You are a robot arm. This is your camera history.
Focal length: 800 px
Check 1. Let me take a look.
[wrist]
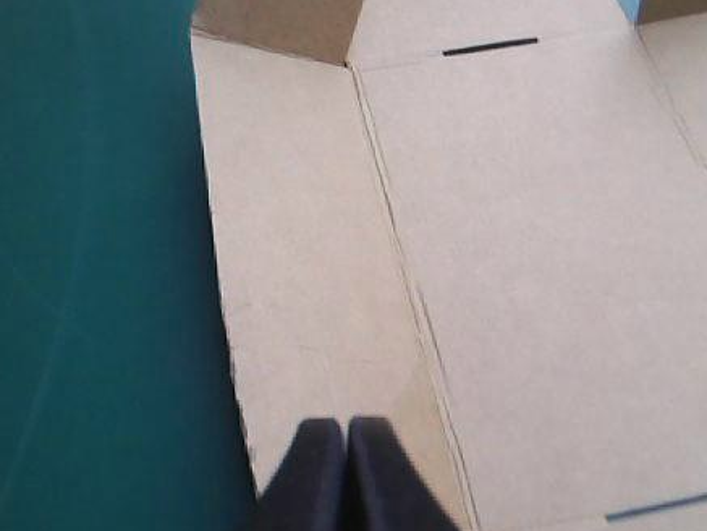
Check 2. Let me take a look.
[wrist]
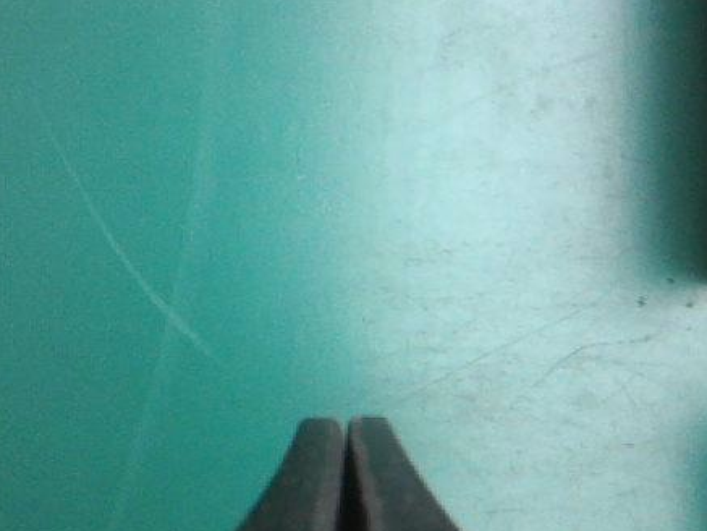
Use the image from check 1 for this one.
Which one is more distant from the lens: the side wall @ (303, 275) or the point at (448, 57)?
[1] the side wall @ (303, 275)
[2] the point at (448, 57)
[2]
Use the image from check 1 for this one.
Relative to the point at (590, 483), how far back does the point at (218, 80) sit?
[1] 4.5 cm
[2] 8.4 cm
[2]
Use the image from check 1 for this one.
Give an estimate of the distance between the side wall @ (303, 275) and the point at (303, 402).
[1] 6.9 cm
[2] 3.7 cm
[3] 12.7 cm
[1]
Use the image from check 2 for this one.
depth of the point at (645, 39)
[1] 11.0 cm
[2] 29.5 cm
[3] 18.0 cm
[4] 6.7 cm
[2]
